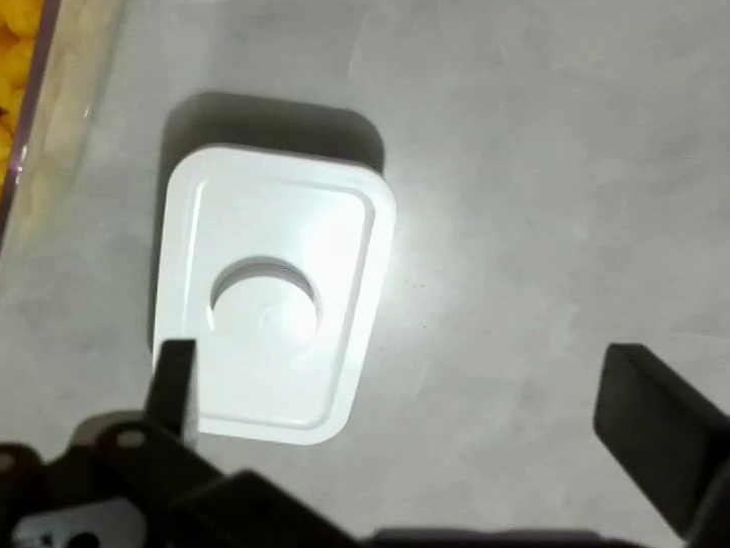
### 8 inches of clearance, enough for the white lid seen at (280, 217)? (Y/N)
Y

